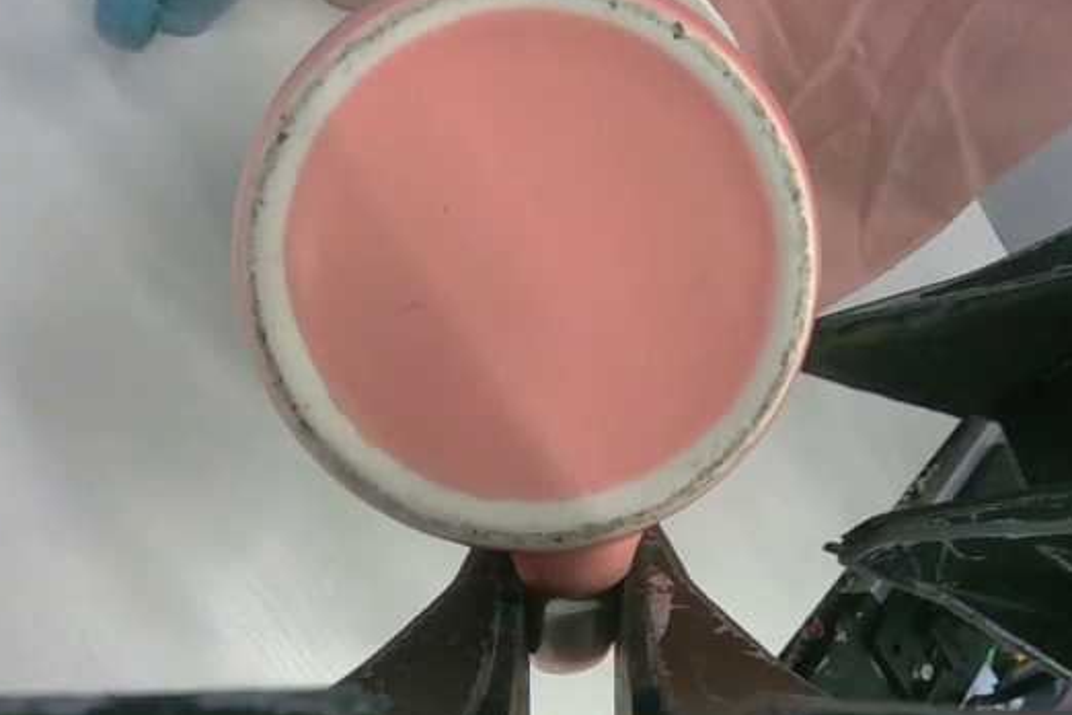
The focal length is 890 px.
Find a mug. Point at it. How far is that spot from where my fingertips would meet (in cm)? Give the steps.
Where the fingertips would meet: pixel (577, 529), depth: about 14.9 cm
Mug: pixel (528, 224), depth: about 8.7 cm
Forward = object depth - fingertip depth = 8.7 - 14.9 = -6.2 cm
Right of the fingertips: about -0.4 cm
Down from the fingertips: about -3.7 cm
Total distance = sqrt(forward^2 + right^2 + down^2) = sqrt((-6.2)^2 + (-0.4)^2 + (-3.7)^2) = 7.2 cm
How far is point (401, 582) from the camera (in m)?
0.332
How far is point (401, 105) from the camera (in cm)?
8.4
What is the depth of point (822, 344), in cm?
20.0
